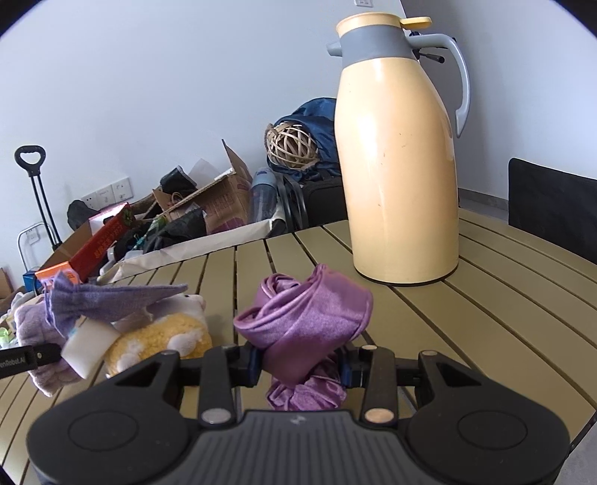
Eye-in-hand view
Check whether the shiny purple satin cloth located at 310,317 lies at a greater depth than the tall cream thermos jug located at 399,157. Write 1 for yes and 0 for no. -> 0
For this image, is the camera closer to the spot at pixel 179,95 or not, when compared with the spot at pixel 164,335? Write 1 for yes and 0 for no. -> 0
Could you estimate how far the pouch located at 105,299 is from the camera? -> 183 mm
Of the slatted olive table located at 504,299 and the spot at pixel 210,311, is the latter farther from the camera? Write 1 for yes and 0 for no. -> 1
